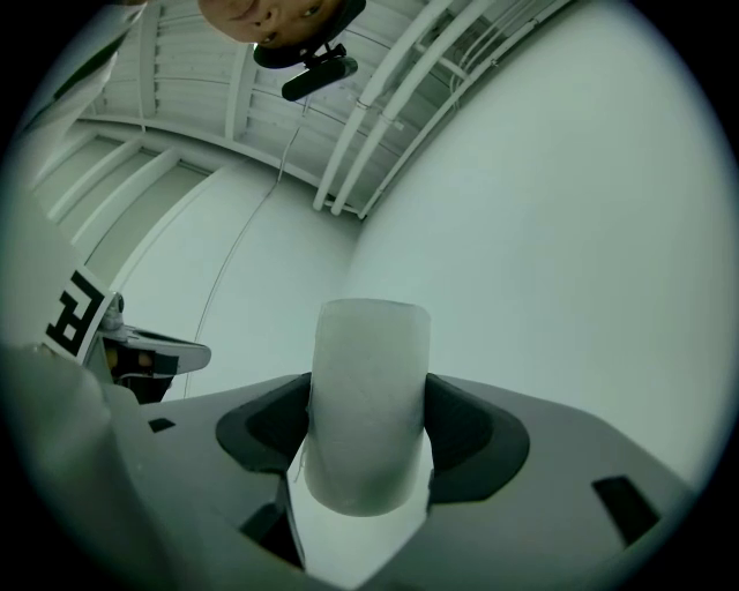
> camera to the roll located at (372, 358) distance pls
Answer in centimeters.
7.2 centimeters
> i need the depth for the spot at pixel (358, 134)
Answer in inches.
45.2 inches
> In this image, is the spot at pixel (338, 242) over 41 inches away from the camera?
yep
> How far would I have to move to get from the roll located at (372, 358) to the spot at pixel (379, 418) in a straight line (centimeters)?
2.8 centimeters
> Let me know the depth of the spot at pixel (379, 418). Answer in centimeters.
6.7 centimeters
